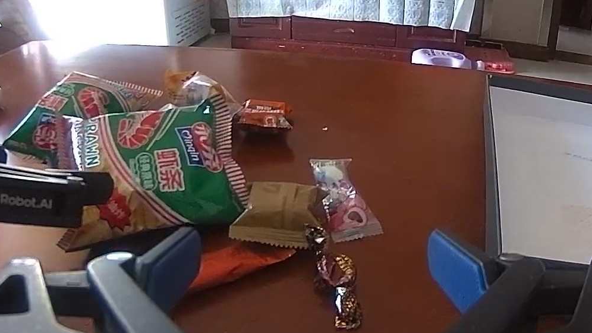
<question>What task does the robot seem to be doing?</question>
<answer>It seems to be getting ready to pick up the packaged snacks on the table, perhaps to sort them or put them in the box.</answer>
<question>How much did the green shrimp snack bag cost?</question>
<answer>The photo doesn't show a price, so I can't tell how much it cost.</answer>
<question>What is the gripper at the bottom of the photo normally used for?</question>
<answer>It is normally used for grasping and moving objects.</answer>
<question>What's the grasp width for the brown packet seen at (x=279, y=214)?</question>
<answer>~51 mm</answer>
